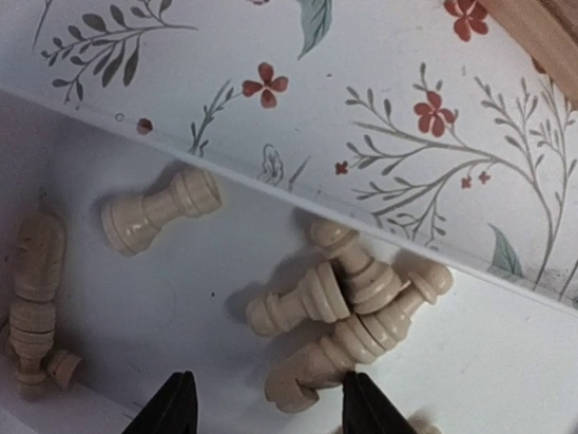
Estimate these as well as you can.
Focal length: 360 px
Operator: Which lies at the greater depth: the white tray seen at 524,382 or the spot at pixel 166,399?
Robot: the white tray seen at 524,382
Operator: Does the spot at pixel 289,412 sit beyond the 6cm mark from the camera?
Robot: yes
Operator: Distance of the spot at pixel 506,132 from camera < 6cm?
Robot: no
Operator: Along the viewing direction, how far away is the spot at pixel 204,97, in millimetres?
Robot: 98mm
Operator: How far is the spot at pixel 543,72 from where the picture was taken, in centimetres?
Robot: 9.3cm
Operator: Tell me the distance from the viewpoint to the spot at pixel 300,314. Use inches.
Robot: 3.8in
